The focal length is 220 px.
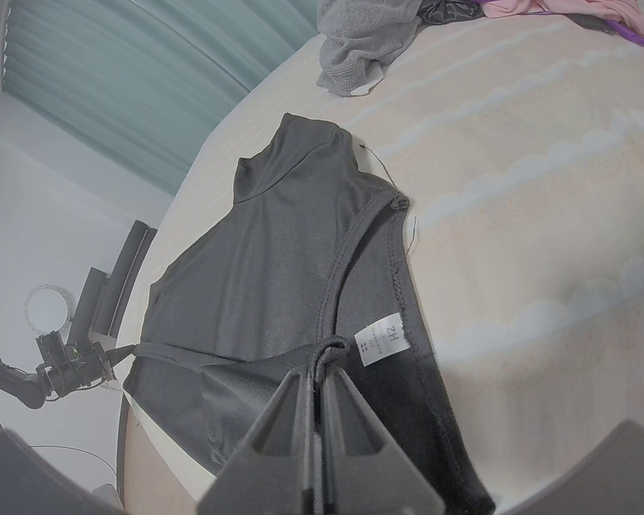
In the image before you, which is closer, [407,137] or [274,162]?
[407,137]

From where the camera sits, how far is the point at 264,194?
26.9 centimetres

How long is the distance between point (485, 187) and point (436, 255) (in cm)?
5.2

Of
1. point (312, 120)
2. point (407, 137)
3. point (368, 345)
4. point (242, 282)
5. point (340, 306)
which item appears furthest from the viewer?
point (312, 120)

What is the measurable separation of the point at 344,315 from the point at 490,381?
8.7 cm

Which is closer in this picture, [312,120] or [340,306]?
[340,306]

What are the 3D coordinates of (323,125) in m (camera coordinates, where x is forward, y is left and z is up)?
(0.233, -0.003, 0.149)

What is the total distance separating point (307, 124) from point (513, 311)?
28.5cm

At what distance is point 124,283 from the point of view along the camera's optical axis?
164.6 cm

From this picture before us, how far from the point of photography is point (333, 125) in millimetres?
220

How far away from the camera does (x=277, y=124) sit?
1.265 ft

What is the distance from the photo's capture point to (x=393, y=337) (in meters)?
0.111

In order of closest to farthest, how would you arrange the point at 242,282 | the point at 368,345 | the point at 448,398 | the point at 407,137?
1. the point at 448,398
2. the point at 368,345
3. the point at 407,137
4. the point at 242,282

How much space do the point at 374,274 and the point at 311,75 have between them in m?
0.500

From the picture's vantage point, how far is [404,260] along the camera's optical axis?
125mm

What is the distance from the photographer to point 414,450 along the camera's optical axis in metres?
0.079

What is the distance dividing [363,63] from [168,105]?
1.906m

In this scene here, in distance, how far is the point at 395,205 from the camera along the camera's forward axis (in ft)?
0.441

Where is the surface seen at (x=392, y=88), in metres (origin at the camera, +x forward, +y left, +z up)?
(0.208, -0.081, 0.188)

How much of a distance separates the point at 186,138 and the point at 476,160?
2.185 meters

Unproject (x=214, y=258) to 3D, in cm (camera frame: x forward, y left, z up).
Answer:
(29.5, 15.1, -0.2)

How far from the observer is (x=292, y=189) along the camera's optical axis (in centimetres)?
23.0

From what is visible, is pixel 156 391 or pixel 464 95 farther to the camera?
pixel 156 391
